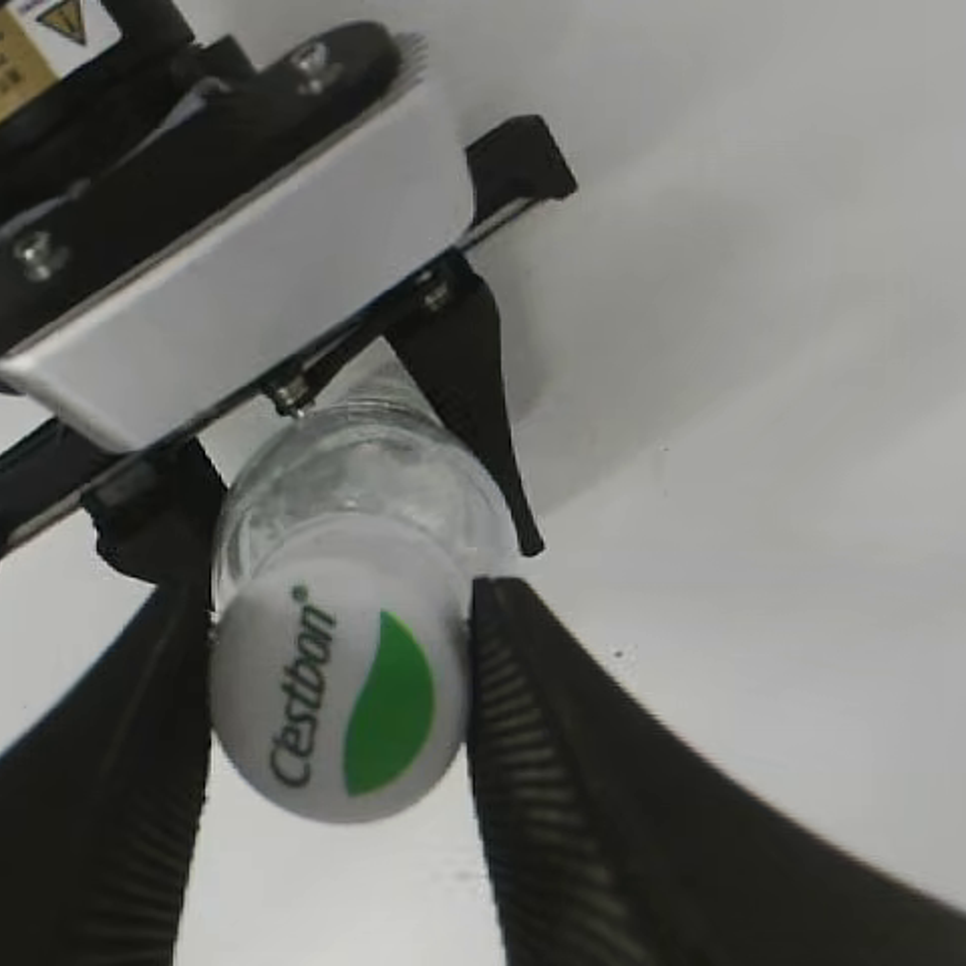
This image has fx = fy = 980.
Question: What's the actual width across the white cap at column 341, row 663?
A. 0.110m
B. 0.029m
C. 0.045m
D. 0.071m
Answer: B

